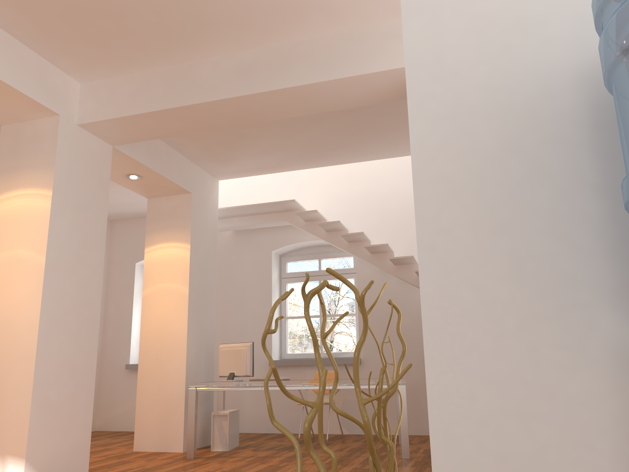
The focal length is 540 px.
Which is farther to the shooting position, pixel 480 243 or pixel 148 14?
pixel 148 14

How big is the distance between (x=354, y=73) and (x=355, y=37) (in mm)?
301

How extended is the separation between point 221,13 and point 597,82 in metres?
3.37

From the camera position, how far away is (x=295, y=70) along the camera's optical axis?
427 cm

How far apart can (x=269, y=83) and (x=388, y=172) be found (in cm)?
401

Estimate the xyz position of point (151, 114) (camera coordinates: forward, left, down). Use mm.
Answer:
(4639, 1389, -1038)

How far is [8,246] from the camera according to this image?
14.7ft

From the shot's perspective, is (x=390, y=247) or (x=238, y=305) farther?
(x=238, y=305)

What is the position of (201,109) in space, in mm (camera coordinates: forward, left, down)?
(4571, 951, -1064)

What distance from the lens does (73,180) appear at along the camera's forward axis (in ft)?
15.4

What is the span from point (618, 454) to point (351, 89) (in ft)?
12.0

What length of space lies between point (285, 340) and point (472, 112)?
24.0 feet

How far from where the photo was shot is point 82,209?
4.78 meters

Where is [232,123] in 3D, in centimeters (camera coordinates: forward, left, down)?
(485, 73, -100)

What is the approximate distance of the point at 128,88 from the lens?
4.73 meters

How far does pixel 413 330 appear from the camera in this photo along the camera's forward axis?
24.4ft

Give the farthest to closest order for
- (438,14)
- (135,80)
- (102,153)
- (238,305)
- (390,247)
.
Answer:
(238,305) → (390,247) → (102,153) → (135,80) → (438,14)

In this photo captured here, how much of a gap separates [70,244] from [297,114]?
7.28 ft

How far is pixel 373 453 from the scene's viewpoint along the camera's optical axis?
4.48 ft

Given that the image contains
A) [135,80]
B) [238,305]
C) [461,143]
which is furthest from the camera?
[238,305]

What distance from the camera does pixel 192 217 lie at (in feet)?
21.8

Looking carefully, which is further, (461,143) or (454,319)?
(461,143)

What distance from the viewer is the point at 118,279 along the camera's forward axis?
9.02 m
